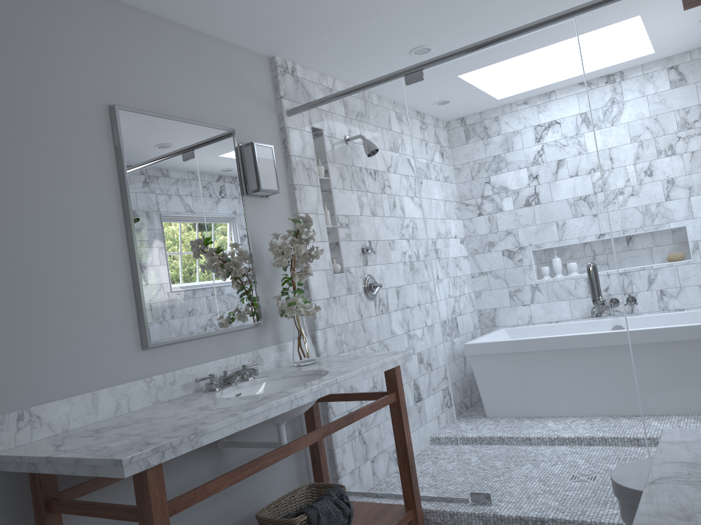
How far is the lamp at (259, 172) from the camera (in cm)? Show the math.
Endpoints: (255, 142), (262, 196)
True span ≈ 28.0 cm
Span in pixels = √((262 − 255)² + (196 − 142)²) = 54 px
Focal length ≈ 610 px
Depth = focal length × true span ÷ span in pixels = 610 × 28.0 ÷ 54 = 316.3 cm
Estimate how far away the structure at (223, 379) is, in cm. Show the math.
Endpoints: (198, 386), (258, 370)
True span ≈ 27.0 cm
Span in pixels = √((258 − 198)² + (386 − 370)²) = 62 px
Depth = focal length × true span ÷ span in pixels = 610 × 27.0 ÷ 62 = 265.6 cm
